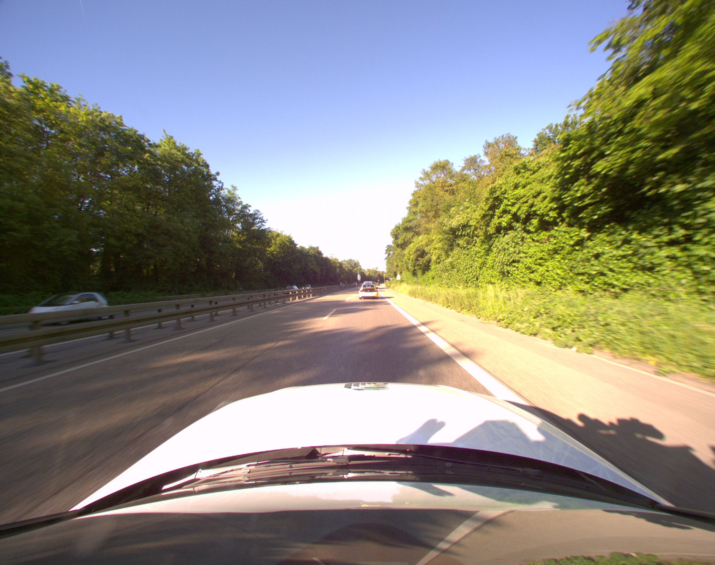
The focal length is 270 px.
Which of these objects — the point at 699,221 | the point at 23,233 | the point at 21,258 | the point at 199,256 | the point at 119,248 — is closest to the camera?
the point at 699,221

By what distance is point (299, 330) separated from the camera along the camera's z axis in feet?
28.5

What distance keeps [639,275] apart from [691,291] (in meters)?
1.44

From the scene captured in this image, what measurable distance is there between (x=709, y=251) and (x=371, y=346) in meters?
8.12

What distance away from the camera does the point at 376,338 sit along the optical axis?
287 inches

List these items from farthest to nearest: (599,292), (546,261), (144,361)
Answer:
1. (546,261)
2. (599,292)
3. (144,361)

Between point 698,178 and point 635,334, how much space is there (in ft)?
12.6

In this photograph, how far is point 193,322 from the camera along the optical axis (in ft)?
39.0

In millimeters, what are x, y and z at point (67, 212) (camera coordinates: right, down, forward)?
(-22977, -5260, 20839)

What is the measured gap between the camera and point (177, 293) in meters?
31.9

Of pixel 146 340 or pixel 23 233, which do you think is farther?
pixel 23 233

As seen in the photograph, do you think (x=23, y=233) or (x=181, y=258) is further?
(x=181, y=258)

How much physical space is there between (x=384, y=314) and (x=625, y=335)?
343 inches

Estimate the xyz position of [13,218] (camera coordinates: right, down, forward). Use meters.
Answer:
(-20.89, -3.71, 16.01)

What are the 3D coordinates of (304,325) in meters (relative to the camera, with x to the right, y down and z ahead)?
(-2.08, 1.59, 9.59)

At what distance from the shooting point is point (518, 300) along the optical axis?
9.85m

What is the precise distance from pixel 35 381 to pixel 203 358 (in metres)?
2.28

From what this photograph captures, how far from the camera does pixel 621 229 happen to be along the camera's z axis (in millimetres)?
8222

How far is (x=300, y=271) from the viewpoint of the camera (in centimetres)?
7792

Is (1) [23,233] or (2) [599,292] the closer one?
(2) [599,292]

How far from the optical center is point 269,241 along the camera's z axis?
56474mm

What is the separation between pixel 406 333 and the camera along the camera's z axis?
25.8 ft

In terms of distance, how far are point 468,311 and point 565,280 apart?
13.0ft
